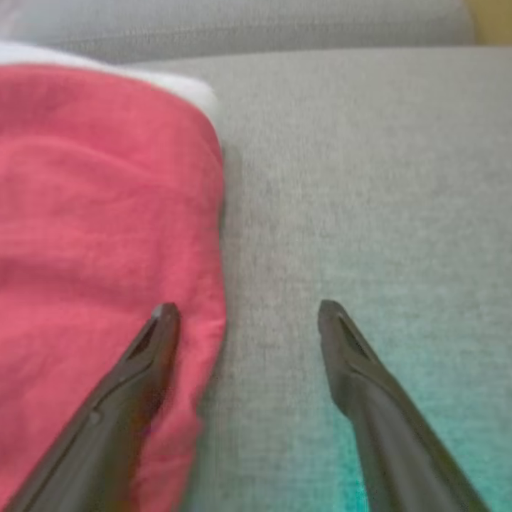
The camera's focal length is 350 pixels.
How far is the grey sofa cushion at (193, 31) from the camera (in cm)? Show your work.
Actual span ≈ 52.9 cm
Edge pixels: (15, 31), (473, 31)
Span in pixels = 473 − 15 = 458 px
Distance from the camera = focal length × actual span / span in pixels = 350 × 52.9 / 458 = 40.4 cm
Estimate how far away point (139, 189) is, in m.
0.11
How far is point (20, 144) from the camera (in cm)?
11.1
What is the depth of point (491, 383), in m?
0.10
